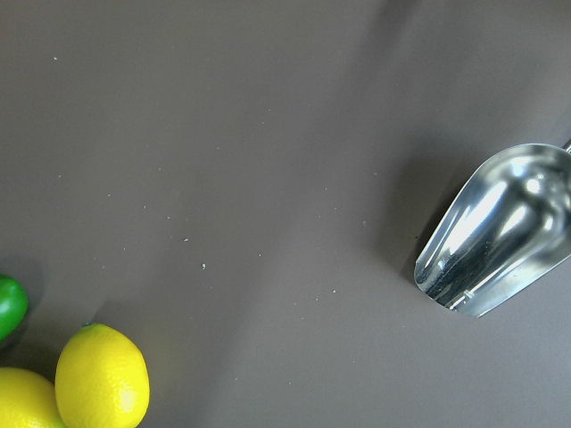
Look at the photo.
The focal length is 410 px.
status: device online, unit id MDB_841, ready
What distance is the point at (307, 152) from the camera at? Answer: 13.9 in or so.
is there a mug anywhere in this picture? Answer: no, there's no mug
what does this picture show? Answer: a shiny metal scoop lies on a plain grey surface, with yellow lemon-like fruits and a round green object over in the lower left corner.
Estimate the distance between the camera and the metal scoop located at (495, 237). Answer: Close to 13.0 in.
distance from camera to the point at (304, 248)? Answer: 13.9 in, roughly.
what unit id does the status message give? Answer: the unit id is MDB_841.
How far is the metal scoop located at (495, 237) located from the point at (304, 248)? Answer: Close to 6.0 in.
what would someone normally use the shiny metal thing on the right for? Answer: it's normally used for scooping up things like ice or dry ingredients.
